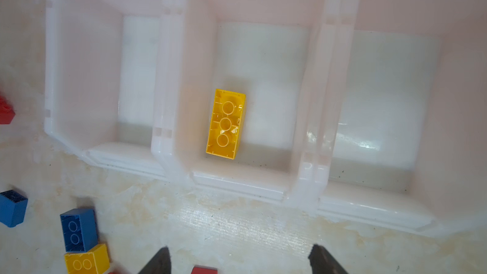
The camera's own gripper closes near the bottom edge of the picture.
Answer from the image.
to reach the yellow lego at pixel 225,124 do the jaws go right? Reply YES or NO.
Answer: NO
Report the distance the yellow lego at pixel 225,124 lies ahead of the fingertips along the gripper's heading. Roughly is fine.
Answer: 14 cm
